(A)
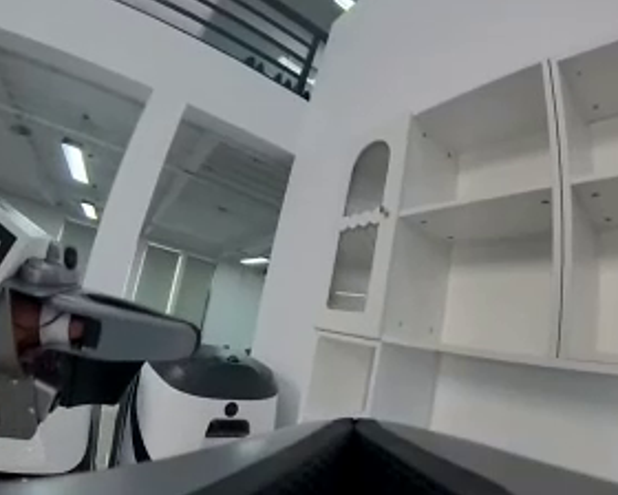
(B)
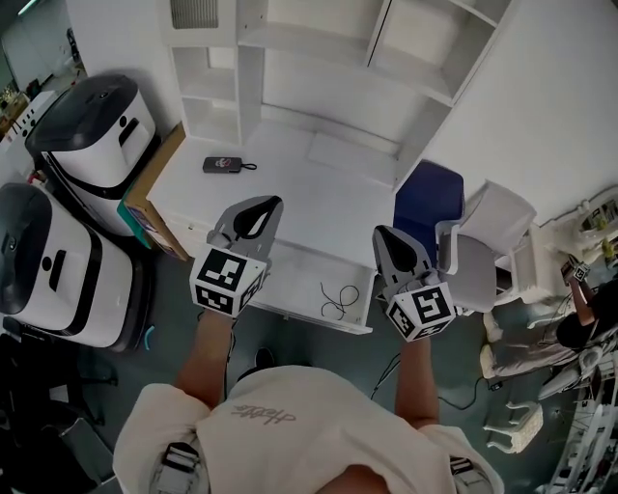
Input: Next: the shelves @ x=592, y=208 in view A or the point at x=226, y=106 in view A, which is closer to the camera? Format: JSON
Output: {"estimate": "shelves @ x=592, y=208 in view A"}
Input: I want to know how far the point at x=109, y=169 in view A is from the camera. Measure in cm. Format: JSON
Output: {"estimate_cm": 374.3}
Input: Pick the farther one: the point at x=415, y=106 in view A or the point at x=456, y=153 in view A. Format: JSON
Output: {"estimate": "point at x=415, y=106 in view A"}
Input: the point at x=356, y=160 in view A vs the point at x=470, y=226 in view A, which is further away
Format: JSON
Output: {"estimate": "point at x=356, y=160 in view A"}
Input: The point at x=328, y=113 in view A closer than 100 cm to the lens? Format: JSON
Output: {"estimate": false}
